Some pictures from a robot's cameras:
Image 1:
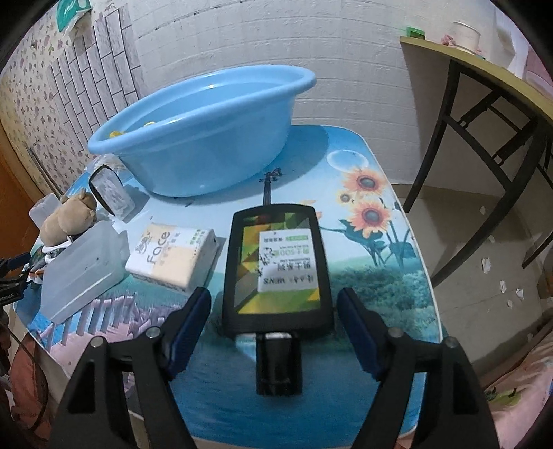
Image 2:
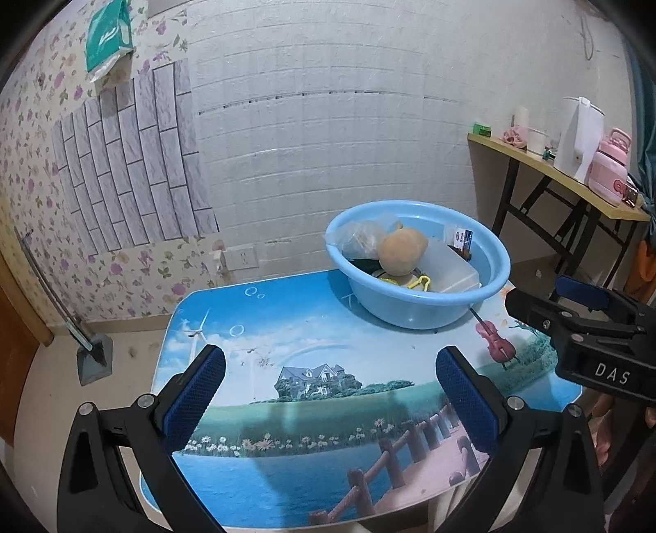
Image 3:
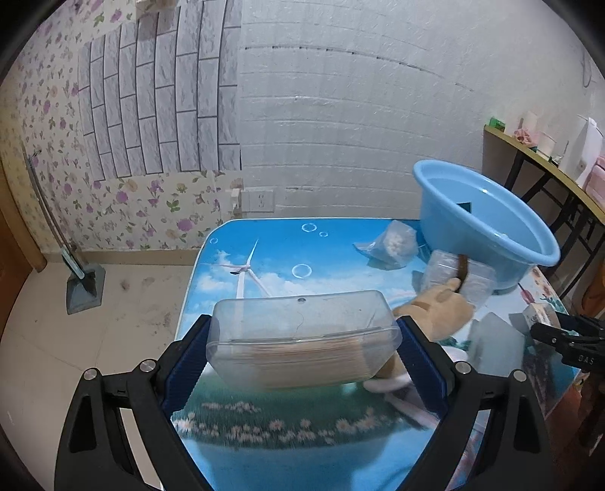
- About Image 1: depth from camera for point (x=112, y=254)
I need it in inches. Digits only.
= 5.5
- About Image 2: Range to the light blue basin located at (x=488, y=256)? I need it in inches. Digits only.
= 12.4
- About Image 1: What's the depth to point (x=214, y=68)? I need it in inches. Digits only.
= 20.9
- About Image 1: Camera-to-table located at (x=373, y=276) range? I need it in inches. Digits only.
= 5.3
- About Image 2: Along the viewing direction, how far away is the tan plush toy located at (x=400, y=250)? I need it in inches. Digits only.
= 10.5
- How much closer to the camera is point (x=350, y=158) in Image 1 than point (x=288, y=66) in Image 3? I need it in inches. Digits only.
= 10.6
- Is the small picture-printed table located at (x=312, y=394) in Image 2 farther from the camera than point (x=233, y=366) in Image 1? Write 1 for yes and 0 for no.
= 1
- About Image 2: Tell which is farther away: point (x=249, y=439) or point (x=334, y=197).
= point (x=334, y=197)
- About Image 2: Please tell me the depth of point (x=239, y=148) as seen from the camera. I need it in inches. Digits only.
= 25.1
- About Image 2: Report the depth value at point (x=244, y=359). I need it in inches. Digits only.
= 11.4
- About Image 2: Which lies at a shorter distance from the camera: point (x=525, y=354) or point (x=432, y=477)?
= point (x=432, y=477)
